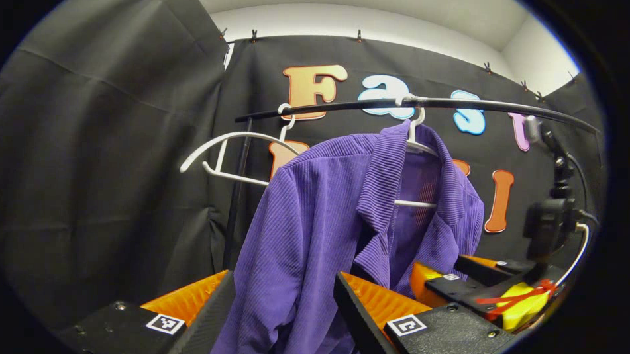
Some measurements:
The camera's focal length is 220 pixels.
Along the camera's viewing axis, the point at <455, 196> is 25.9 cm out.
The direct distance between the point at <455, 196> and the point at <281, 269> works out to 25.9 cm.
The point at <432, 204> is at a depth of 28.5 cm.
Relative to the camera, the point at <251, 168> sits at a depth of 83.4 cm.
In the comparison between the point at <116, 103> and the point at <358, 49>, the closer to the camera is the point at <116, 103>.
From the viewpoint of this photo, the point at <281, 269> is 21.0 cm away.
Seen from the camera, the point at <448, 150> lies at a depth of 68.6 cm.
